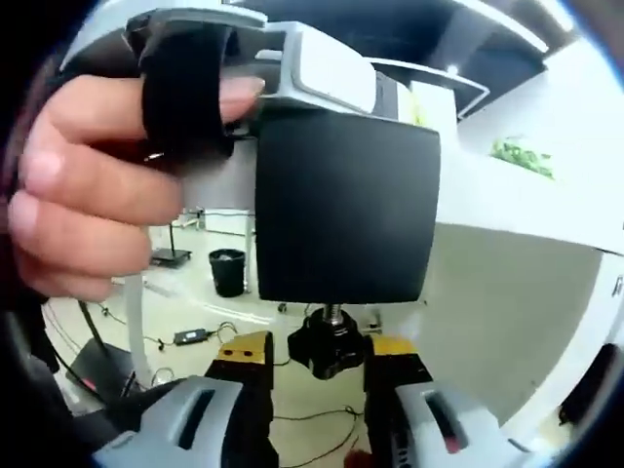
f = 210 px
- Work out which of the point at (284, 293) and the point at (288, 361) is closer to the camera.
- The point at (284, 293).
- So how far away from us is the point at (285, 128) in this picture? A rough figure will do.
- 2 inches.
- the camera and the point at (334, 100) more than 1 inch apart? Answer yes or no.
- Yes.
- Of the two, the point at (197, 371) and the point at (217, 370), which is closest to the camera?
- The point at (217, 370).
